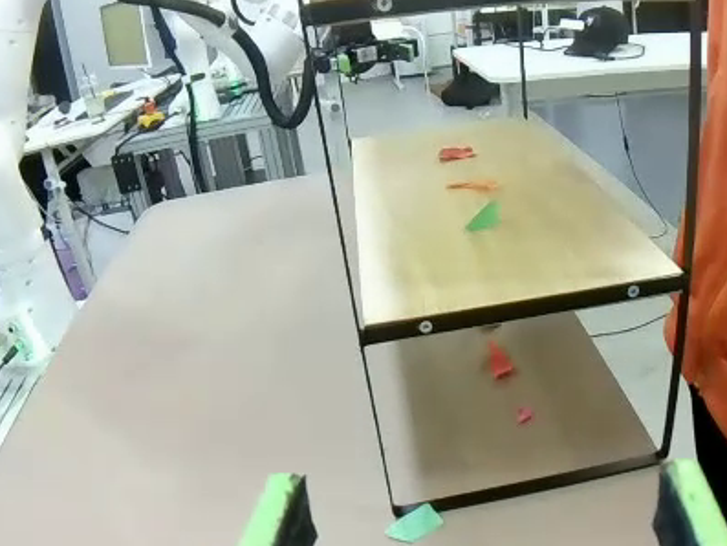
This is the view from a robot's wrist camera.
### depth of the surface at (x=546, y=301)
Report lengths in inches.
14.5in

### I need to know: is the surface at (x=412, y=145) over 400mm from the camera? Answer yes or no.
yes

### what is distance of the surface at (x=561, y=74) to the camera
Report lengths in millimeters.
1491mm

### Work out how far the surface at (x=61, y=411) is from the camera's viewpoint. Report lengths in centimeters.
68.6cm

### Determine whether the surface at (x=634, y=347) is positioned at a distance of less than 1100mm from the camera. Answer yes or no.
yes

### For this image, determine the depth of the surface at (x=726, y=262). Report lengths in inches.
20.7in

